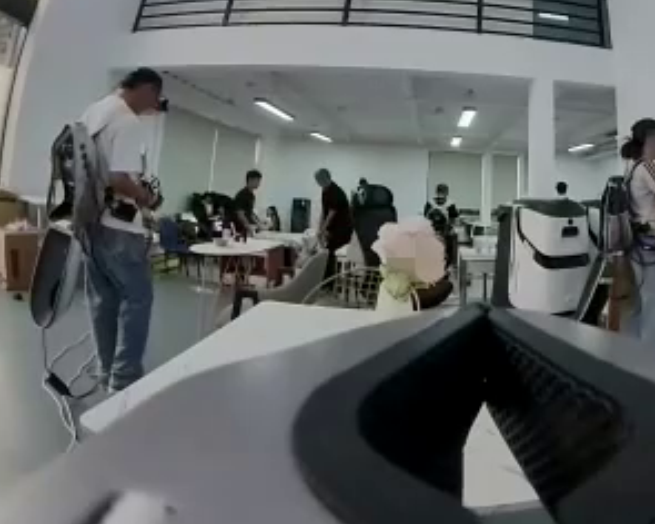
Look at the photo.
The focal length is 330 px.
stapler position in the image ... no stapler visible
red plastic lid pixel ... no red plastic lid in view
